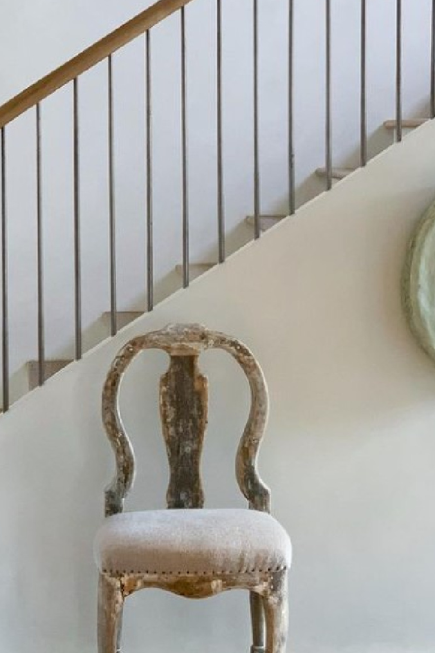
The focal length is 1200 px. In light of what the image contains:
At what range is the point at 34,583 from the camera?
3351mm

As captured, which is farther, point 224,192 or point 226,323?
point 224,192

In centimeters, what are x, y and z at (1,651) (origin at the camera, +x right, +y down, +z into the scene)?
(-59, 89, 335)

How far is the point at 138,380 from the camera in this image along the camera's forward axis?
336 cm

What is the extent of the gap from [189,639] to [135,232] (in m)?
1.63

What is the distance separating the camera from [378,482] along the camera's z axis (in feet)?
11.2

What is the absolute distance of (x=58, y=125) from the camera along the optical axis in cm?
440

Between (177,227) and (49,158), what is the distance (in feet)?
1.75

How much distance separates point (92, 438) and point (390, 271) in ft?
3.14

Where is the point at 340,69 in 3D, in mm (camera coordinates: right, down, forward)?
(466, -972, 4495)

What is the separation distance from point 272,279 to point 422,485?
2.38 ft

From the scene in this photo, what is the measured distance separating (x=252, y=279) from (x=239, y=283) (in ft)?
0.13

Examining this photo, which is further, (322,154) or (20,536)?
(322,154)

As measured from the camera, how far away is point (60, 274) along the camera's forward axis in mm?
4467

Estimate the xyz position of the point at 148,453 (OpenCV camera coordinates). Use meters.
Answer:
(-0.19, 0.36, 3.38)

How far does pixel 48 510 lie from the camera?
132 inches

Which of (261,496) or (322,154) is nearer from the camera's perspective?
(261,496)

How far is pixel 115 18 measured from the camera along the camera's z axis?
436cm

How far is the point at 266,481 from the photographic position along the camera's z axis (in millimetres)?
3390

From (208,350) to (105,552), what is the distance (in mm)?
737

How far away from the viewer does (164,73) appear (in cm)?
441
